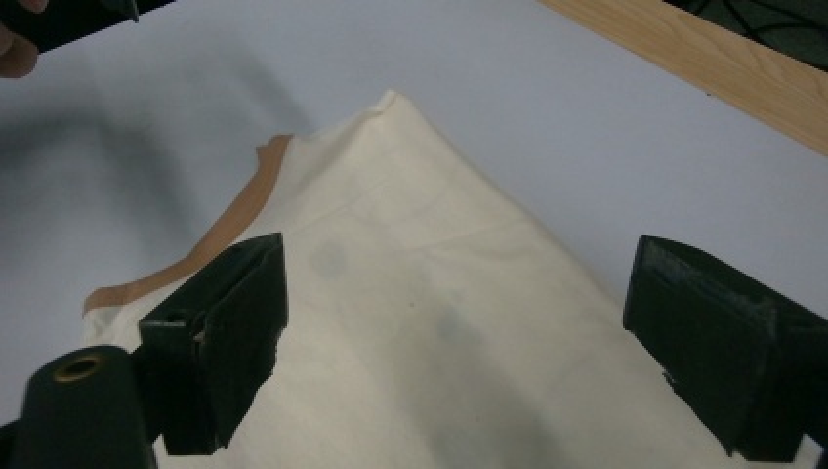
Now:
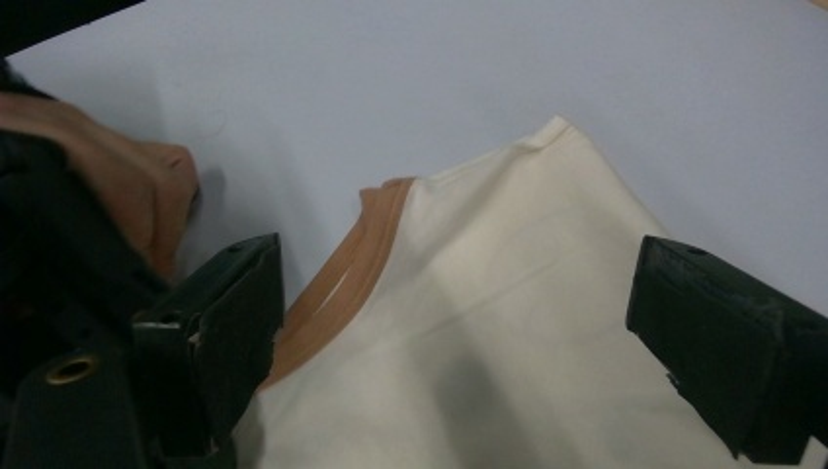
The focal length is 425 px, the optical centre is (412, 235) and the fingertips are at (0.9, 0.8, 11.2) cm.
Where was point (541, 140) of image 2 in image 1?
[382, 106]
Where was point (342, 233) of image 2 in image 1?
[244, 180]
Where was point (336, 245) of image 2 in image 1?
[240, 190]
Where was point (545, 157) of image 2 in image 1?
[386, 117]
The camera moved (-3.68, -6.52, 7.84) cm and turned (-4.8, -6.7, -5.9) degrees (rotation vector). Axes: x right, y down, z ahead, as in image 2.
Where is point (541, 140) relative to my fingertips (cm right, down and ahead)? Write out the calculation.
Match in image 1: (382, 106)
Lens distortion: small
With the camera's turn undone = (382, 106) rotated by (4.8, 6.7, 5.9) degrees = (447, 66)
Disparity in x = 447 − 541 = -94 px
Pixels from centre = 447 − 412 = 35 px
Depth = (focal length × move right − pixels from centre × move ahead) / disparity = (425 × (-3.68) − 35 × 7.84) / (-94) = (-1564 − 274.4) / (-94) = -1838.4 / (-94) = 19.6 cm
Right of the camera = (x − centre x) × depth / focal length = (541 − 412) × 19.6 / 425 = 5.9 cm
Down from the camera = (y − centre y) × depth / focal length = (140 − 235) × 19.6 / 425 = -4.4 cm
Offset = (right, down, depth) − fingertips = (5.9, -4.4, 19.6) − (0.9, 0.8, 11.2) = (5.0, -5.2, 8.4) cm
Is that point where the fingertips would close? no
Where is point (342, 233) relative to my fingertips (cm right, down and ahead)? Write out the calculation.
Match in image 1: (244, 180)
Lens distortion: small
With the camera's turn undone = (244, 180) rotated by (4.8, 6.7, 5.9) degrees = (305, 132)
Disparity in y = 132 − 233 = -101 px
Pixels from centre = 132 − 235 = -103 px
Depth = (focal length × move down − pixels from centre × move ahead) / disparity = (425 × (-6.52) − (-103) × 7.84) / (-101) = (-2771 − (-807.52)) / (-101) = -1963.48 / (-101) = 19.4 cm
Right of the camera = (x − centre x) × depth / focal length = (342 − 412) × 19.4 / 425 = -3.2 cm
Down from the camera = (y − centre y) × depth / focal length = (233 − 235) × 19.4 / 425 = -0.1 cm
Offset = (right, down, depth) − fingertips = (-3.2, -0.1, 19.4) − (0.9, 0.8, 11.2) = (-4.1, -0.9, 8.2) cm
Is that point where the fingertips would close? no
